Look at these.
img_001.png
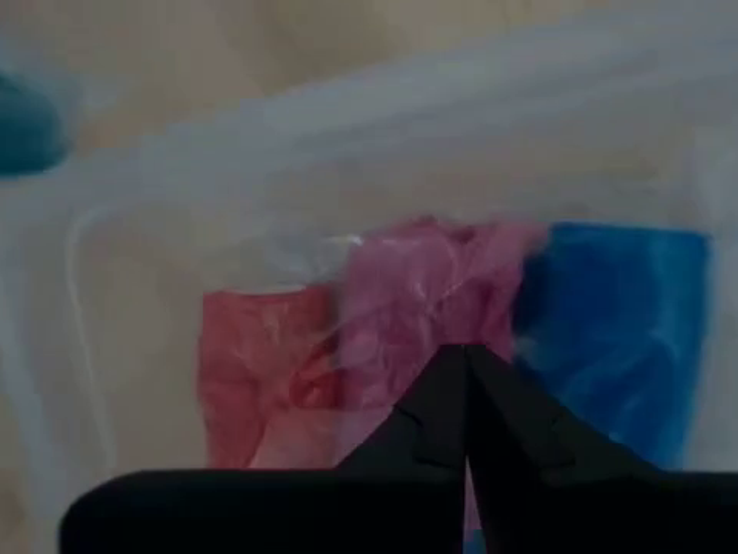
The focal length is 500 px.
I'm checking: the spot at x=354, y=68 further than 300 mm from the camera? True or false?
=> False
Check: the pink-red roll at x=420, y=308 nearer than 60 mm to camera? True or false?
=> False
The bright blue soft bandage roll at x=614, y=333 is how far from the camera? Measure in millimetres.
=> 113 mm
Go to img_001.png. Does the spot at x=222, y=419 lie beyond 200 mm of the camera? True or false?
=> False
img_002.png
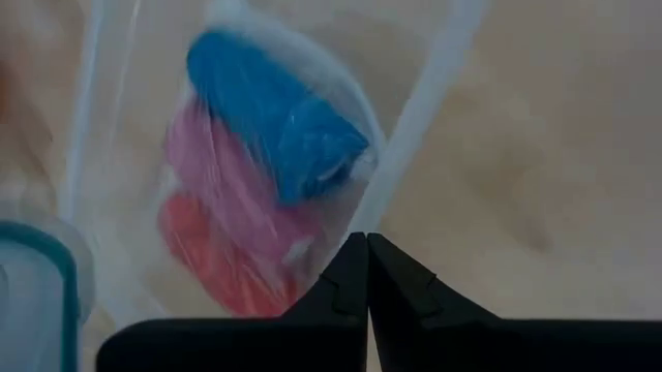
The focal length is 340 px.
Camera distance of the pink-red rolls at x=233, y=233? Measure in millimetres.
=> 233 mm
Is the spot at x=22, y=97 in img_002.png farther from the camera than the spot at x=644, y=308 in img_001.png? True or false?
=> True
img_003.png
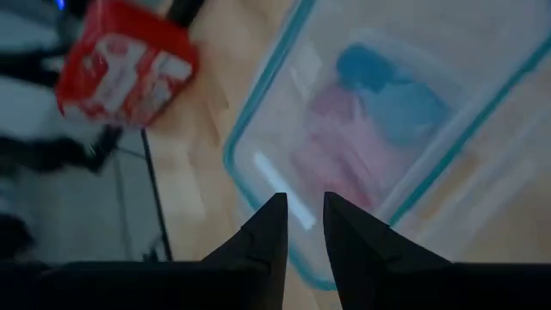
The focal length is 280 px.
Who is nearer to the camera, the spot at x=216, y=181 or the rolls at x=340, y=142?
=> The rolls at x=340, y=142
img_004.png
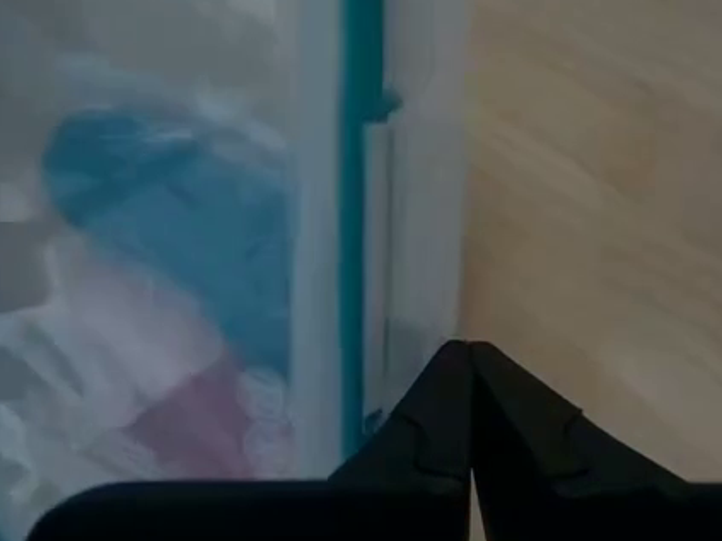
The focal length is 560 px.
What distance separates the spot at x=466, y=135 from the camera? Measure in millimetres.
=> 164 mm
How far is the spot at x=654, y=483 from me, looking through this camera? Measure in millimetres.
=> 53 mm
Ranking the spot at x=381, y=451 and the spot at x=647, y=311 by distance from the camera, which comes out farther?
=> The spot at x=647, y=311
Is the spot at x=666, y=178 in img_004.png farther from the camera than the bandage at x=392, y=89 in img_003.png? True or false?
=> False
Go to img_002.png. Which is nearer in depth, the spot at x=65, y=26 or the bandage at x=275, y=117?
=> The bandage at x=275, y=117
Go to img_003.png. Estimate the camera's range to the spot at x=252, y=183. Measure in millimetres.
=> 376 mm
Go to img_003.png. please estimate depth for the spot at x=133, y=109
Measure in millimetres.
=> 542 mm
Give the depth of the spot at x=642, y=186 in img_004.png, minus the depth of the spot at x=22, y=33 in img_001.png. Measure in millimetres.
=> -65 mm
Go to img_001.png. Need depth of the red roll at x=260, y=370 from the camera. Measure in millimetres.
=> 145 mm
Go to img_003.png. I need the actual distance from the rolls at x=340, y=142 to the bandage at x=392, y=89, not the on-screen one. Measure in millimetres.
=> 72 mm
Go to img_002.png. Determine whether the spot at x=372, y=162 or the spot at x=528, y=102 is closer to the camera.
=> The spot at x=528, y=102
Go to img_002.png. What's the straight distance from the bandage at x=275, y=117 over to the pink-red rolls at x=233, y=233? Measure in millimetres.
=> 89 mm
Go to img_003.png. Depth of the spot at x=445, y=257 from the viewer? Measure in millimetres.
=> 220 mm
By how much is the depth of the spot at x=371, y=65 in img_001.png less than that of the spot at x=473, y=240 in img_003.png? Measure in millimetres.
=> 55 mm
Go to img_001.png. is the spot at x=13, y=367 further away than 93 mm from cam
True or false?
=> True
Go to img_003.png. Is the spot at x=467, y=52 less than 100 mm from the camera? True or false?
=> False
